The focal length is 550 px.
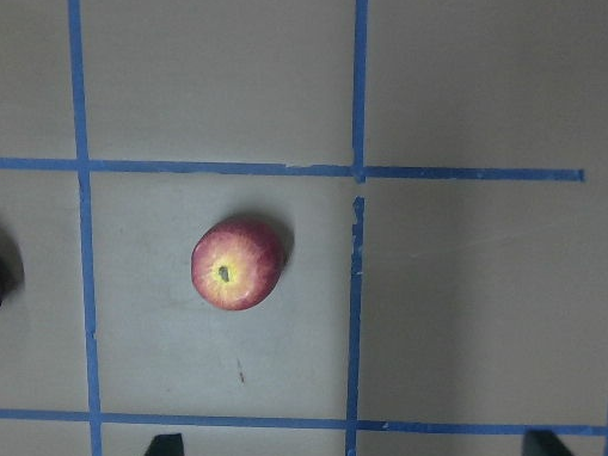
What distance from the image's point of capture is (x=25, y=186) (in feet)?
1.60

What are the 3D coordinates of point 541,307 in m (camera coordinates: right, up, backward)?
(0.212, -0.071, -0.490)

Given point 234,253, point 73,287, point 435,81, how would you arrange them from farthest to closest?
point 73,287 > point 435,81 > point 234,253

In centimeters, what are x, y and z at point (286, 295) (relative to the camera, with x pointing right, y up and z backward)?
(-1.6, -6.1, -49.6)

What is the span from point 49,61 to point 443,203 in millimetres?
356

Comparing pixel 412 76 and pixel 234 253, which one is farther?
pixel 412 76

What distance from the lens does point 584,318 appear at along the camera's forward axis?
19.31 inches

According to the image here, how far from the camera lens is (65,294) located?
0.50 metres

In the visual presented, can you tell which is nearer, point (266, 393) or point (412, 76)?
point (412, 76)

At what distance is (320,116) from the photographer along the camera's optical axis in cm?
47.2

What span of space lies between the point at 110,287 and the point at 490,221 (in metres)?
0.34

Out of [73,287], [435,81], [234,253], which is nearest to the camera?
[234,253]

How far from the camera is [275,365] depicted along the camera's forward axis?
0.51 metres

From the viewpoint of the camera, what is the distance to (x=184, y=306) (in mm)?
500

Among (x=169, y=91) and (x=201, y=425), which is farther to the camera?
(x=201, y=425)

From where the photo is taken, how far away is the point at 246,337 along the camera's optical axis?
0.50 meters

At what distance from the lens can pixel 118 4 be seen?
0.46 metres

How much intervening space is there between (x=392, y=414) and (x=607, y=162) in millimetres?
291

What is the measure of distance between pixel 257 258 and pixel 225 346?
119 millimetres

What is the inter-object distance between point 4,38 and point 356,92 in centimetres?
30.0

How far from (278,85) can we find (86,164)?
7.09 inches

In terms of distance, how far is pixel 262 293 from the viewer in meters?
0.44

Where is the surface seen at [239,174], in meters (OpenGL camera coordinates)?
(-0.056, 0.046, -0.482)
